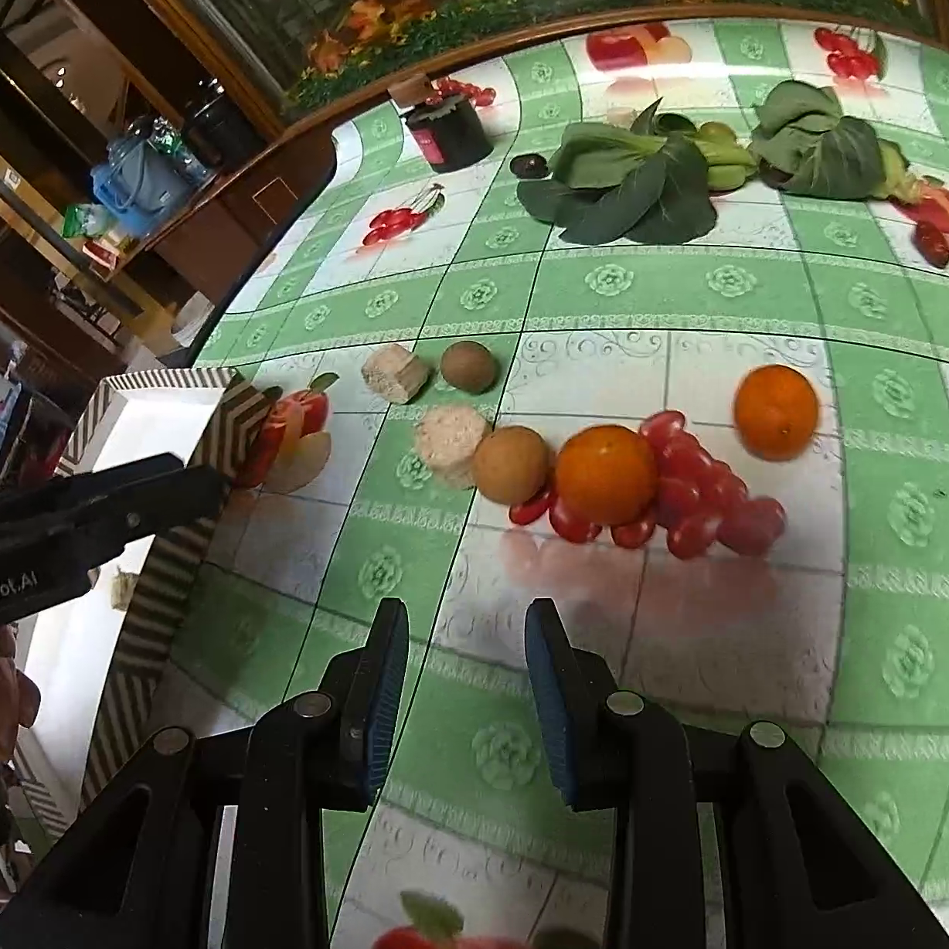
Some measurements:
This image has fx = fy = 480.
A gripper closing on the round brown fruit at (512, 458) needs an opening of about 2.7 centimeters.
